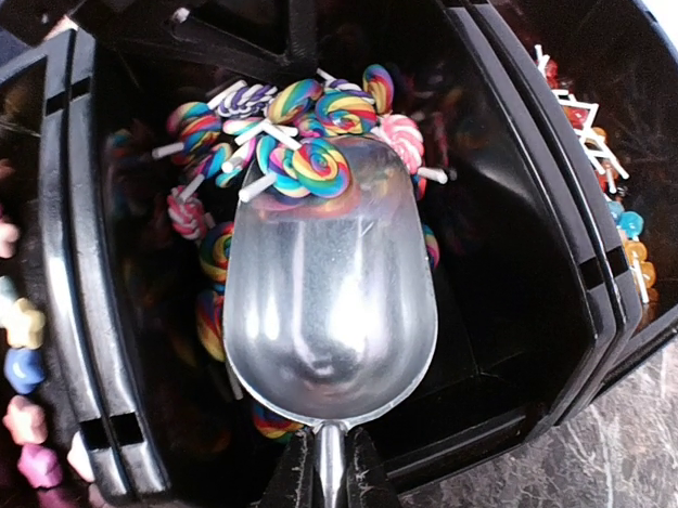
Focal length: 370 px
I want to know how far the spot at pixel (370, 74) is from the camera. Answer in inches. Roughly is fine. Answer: 5
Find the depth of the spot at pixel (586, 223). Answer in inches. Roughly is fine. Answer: 3
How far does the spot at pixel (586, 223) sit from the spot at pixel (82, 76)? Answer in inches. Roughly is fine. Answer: 6
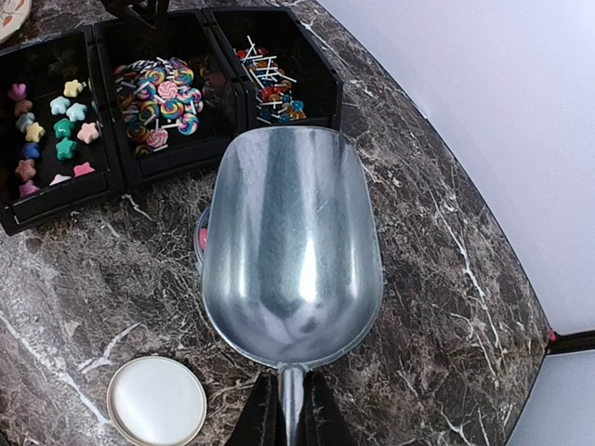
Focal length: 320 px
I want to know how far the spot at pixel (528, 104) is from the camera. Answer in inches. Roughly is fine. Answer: 15
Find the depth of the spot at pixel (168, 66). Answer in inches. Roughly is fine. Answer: 13
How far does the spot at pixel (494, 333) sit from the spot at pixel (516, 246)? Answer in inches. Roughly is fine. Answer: 8
